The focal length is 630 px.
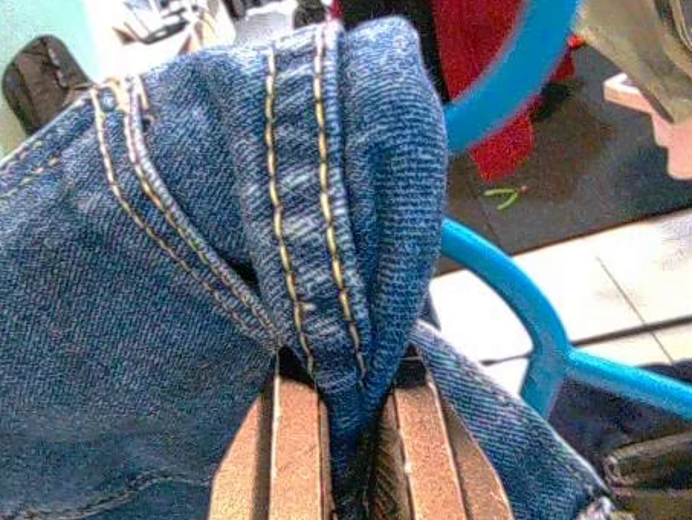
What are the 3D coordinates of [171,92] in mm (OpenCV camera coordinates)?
(-28, -26, 97)

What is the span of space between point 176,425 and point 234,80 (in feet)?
0.22

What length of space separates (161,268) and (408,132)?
4.6 cm

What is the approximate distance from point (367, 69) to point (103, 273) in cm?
5.5

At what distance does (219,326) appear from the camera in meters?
0.10

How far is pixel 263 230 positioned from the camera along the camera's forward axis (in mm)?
84

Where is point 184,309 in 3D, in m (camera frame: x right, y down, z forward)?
(-0.027, 0.008, 0.103)

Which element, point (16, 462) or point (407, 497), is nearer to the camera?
point (407, 497)

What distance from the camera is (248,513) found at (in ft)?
0.22

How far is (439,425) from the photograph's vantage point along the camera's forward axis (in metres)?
0.08

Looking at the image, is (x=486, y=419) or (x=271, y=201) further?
(x=486, y=419)

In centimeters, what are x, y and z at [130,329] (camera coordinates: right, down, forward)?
(-3.8, 1.2, 10.7)

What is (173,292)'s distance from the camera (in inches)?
3.99

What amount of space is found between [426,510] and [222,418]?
0.06 m

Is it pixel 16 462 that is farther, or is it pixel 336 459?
pixel 16 462

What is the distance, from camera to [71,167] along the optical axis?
0.10 meters

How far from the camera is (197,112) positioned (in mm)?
93

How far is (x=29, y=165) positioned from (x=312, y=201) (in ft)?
0.18

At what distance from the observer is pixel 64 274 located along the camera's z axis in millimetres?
103

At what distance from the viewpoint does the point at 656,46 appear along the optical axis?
2.168ft

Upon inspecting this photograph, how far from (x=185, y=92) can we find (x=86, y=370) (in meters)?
0.06
